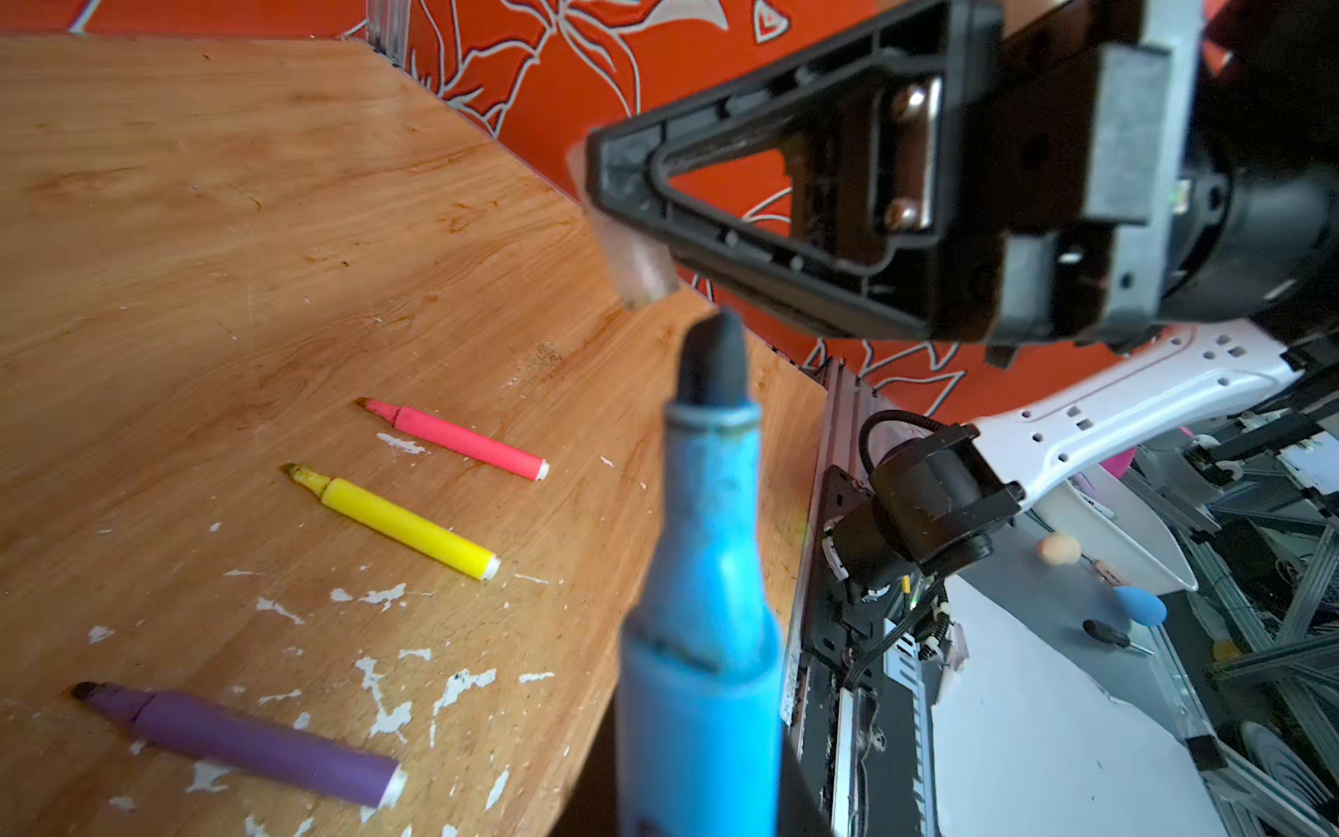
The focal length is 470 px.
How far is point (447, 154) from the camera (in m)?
0.512
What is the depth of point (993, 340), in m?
0.095
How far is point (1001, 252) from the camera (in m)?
0.092
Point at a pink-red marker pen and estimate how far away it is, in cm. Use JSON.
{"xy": [406, 420], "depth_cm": 29.7}
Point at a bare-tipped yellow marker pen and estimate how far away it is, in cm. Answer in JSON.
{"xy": [341, 495], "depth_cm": 25.4}
